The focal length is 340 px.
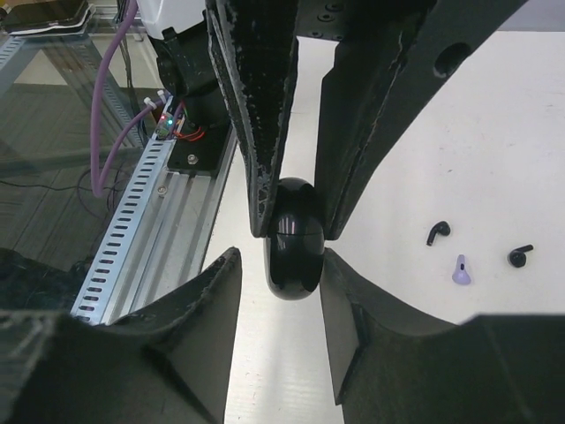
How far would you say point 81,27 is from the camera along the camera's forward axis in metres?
0.63

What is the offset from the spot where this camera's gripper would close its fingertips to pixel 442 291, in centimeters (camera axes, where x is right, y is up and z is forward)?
(16.0, -5.9, 19.2)

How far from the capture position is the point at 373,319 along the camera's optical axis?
0.08 metres

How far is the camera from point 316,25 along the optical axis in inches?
4.65

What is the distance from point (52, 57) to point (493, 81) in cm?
79.6

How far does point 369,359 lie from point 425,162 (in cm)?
40.2

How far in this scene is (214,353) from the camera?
3.47 inches

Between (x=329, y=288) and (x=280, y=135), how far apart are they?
0.05m

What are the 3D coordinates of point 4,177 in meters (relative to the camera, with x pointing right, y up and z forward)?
(-0.555, 0.072, 0.676)

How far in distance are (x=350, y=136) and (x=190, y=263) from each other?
12.40 inches

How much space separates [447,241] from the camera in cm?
36.8

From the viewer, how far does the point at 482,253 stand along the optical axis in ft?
1.18

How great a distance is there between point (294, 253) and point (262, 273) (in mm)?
252

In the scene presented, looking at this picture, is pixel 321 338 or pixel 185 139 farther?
pixel 185 139

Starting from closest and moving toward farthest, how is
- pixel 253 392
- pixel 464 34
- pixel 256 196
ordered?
pixel 464 34 < pixel 256 196 < pixel 253 392

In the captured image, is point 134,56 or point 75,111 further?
point 75,111

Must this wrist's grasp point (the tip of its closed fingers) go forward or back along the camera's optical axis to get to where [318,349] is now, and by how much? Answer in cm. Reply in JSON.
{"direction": "forward", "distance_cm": 17.5}

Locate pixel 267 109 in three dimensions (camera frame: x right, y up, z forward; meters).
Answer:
(-0.004, 0.027, 0.090)

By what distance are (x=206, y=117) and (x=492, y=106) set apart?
15.20 inches

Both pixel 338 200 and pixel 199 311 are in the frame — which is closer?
pixel 199 311

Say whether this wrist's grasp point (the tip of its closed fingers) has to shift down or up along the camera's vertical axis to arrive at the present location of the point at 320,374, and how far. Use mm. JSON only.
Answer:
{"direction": "down", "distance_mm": 129}

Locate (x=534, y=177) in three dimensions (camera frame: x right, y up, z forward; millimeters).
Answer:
(294, 43, 399)

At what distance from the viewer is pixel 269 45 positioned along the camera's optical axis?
0.251 ft

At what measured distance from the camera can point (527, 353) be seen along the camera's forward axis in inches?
1.27

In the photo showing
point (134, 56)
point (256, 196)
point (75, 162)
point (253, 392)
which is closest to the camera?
point (256, 196)

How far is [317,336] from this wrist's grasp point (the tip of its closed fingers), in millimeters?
210

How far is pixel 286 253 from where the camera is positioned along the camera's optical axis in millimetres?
123
